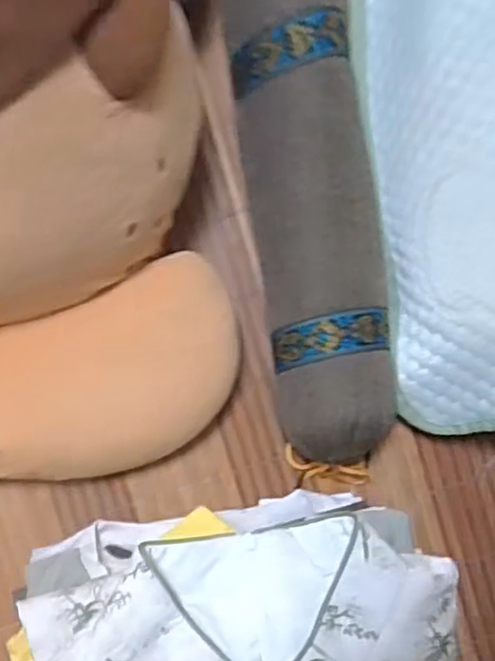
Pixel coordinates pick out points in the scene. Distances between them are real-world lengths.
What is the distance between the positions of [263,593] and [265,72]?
1.210 feet

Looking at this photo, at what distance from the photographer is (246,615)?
39.3 centimetres

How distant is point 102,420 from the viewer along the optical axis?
0.51 meters

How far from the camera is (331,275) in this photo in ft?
1.84

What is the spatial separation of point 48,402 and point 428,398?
288 millimetres

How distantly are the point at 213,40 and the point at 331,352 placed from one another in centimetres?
26.5

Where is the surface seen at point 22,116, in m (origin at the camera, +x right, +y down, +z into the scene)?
(-0.127, -0.113, 0.409)

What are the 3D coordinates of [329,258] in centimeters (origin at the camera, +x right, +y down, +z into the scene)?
(5.6, -4.5, 56.4)

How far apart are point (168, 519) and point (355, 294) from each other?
8.57 inches

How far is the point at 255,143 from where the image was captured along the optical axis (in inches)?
23.00

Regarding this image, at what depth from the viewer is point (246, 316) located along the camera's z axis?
592mm

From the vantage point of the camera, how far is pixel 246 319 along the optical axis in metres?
0.59

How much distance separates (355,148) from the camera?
1.859 feet

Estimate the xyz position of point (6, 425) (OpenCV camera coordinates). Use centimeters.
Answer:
(-17.5, 6.7, 48.0)

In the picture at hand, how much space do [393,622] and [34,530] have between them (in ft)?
0.95

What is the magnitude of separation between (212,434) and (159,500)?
2.72 inches

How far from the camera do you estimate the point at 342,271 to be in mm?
564

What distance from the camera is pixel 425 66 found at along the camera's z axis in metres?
0.60
